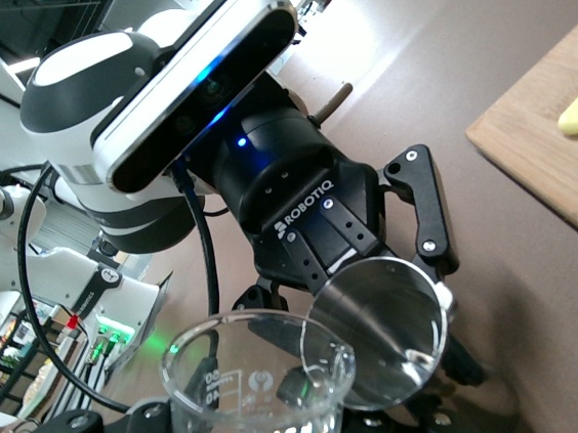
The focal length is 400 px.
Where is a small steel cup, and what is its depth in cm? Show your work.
Position in the image: (373, 332)
Edge pixels: (358, 260), (414, 393)
Span in the image = sqrt((414 - 358)^2 + (393 - 260)^2) = 144 px
Physical span: about 5.0 cm
Depth = focal length * physical span / span in the image = 400 * 5.0 / 144 = 13.9 cm
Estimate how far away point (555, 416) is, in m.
0.172
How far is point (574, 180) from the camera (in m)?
0.205
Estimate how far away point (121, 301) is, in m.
0.841
